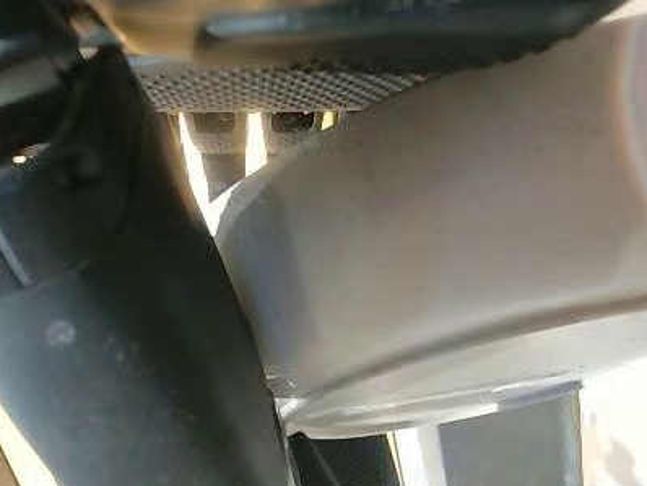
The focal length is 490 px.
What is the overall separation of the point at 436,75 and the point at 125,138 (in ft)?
0.149

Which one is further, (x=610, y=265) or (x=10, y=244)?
(x=610, y=265)

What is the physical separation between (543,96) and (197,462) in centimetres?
7.2

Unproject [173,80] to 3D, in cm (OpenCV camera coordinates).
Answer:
(-2.3, -2.5, 7.6)

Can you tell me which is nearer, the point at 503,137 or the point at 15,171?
the point at 15,171

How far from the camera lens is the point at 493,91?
0.079 metres

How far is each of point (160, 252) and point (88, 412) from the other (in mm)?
24

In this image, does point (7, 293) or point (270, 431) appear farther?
point (270, 431)

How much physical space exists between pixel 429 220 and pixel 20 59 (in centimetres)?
5.7

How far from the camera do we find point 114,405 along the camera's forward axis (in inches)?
2.34

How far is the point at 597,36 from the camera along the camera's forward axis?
0.249ft

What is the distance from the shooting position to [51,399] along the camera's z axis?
57 mm

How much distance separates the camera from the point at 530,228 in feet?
0.258

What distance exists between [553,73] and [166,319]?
63 mm

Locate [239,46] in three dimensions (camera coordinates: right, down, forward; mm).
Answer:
(-10, -22, 58)

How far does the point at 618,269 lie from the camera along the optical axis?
84mm

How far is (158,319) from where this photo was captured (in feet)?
0.187

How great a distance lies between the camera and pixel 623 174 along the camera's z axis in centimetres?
7.9

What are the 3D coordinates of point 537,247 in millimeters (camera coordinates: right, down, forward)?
(31, 1, 80)

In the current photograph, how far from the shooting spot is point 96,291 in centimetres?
5.2
